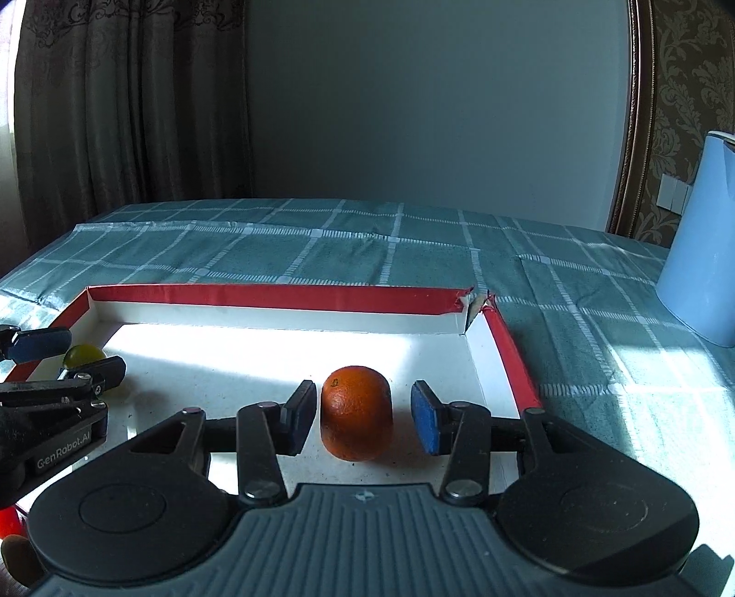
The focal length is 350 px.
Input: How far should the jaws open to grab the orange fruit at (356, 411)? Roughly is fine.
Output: 0.03 metres
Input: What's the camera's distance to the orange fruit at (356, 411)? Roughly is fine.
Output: 0.12 metres
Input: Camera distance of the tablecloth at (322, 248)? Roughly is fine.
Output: 0.36 metres
